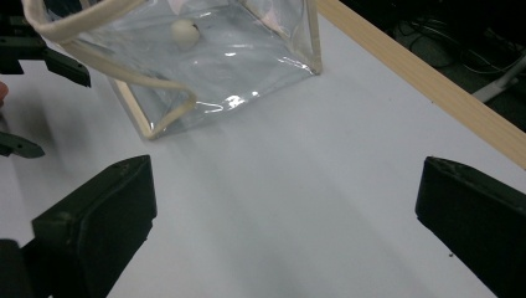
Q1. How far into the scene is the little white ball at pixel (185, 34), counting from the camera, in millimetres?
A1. The depth is 403 millimetres.

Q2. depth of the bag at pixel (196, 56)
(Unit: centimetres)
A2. I'd estimate 38.1 centimetres.

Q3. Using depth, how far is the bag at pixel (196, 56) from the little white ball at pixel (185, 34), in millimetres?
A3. Close to 52 millimetres.

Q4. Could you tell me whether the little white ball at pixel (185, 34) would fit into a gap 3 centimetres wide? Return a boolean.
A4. false

